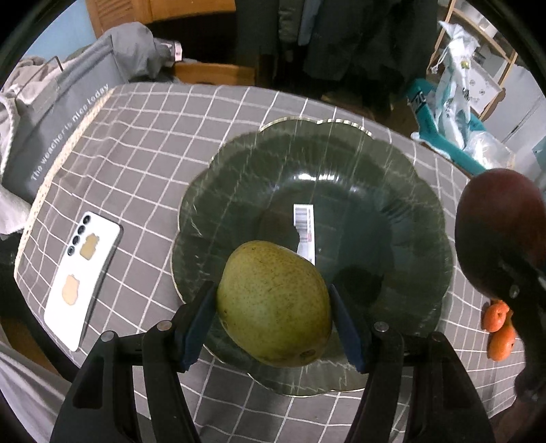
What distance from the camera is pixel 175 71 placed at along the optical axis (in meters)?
0.547

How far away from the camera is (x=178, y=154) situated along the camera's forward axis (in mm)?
227

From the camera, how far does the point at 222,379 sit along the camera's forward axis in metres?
0.146

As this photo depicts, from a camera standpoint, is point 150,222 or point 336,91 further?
point 336,91

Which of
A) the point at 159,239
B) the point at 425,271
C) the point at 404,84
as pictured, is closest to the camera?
the point at 425,271

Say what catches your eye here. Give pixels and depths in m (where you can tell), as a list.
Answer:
- round dark green glass plate (420,211)
- white flat phone (81,276)
- speckled green pear (275,303): 0.085 m
- grey checked tablecloth (146,136): 0.230 m

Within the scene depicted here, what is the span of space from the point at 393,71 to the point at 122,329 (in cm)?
69.4

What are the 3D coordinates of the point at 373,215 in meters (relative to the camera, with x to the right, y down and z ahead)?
(0.106, -0.016, 0.201)

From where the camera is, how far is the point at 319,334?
0.282 ft

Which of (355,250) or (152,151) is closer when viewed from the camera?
(355,250)

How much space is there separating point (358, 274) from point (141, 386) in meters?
0.245

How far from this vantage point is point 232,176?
0.642 feet

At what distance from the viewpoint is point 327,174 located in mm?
215

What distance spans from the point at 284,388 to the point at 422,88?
2.201 ft

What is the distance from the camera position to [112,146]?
0.220 m

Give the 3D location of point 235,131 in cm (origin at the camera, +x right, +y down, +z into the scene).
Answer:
(-4.4, -12.2, 23.4)

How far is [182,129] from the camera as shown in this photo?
23.5 centimetres

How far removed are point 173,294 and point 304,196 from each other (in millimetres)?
164
